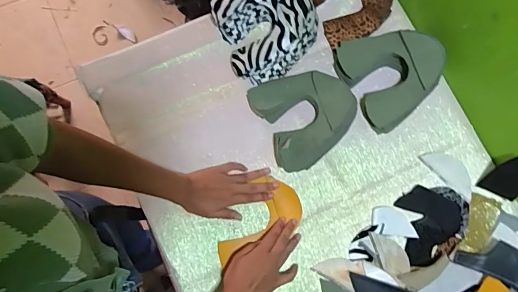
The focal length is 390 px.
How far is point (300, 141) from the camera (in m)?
0.677
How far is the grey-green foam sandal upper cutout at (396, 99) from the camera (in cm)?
70.5
